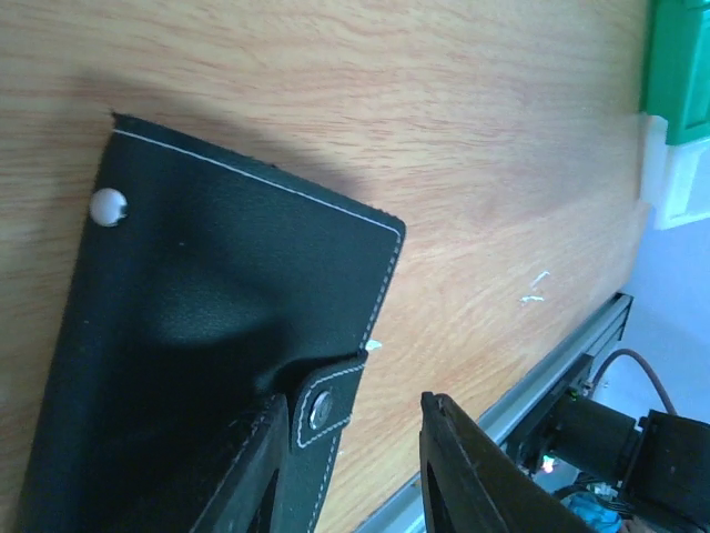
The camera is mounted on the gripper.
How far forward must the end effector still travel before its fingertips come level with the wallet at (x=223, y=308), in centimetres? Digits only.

0.5

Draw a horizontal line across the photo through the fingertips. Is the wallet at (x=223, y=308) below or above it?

above

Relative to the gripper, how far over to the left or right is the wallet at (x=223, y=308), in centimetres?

left by 2.7

